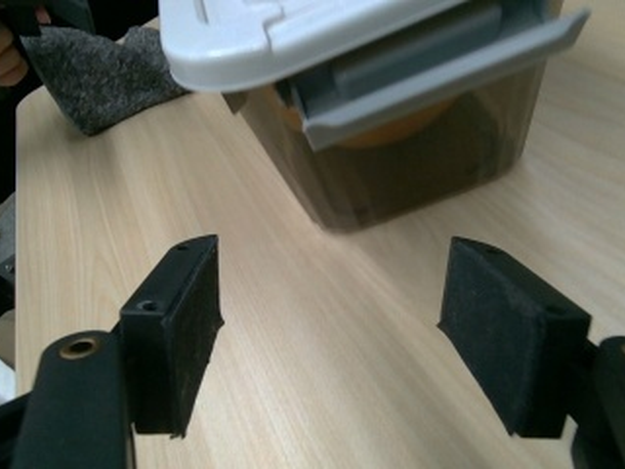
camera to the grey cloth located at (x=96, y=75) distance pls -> Roughly 38.1 cm.
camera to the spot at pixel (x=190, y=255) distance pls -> Roughly 8.9 cm.
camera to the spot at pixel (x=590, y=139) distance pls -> Roughly 23.7 cm.
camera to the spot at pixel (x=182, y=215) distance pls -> Roughly 29.9 cm.
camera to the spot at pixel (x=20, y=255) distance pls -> Roughly 33.1 cm.
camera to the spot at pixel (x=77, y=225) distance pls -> Roughly 33.0 cm.
